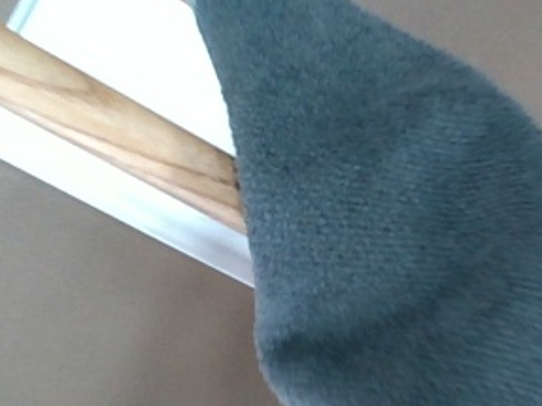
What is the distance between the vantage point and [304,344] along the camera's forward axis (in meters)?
0.147

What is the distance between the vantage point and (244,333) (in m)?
0.304

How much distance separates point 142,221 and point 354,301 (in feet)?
0.527

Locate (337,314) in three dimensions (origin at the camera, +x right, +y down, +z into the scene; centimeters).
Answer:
(1.3, 2.3, 14.7)

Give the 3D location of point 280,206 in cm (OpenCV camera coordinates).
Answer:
(0.2, 0.1, 15.4)

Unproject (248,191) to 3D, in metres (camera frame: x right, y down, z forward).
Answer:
(-0.004, -0.002, 0.159)

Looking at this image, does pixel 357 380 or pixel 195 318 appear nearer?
pixel 357 380

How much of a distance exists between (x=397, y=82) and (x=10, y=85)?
3.05 inches

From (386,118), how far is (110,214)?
6.41 inches

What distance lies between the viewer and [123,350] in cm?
30.0

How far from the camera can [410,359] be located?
140 mm

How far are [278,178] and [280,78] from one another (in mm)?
22

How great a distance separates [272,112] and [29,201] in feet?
0.514

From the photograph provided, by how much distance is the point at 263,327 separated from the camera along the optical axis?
153 mm

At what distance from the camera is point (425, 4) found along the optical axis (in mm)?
296

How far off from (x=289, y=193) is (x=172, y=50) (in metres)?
0.139

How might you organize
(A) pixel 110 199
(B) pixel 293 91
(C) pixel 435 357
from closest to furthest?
1. (C) pixel 435 357
2. (B) pixel 293 91
3. (A) pixel 110 199

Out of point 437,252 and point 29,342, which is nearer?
point 437,252

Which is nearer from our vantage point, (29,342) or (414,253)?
(414,253)

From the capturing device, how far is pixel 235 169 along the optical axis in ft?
0.559

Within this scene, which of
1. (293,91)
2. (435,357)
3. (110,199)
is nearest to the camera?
(435,357)

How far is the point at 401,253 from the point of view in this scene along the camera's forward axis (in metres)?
0.146

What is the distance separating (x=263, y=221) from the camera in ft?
0.511
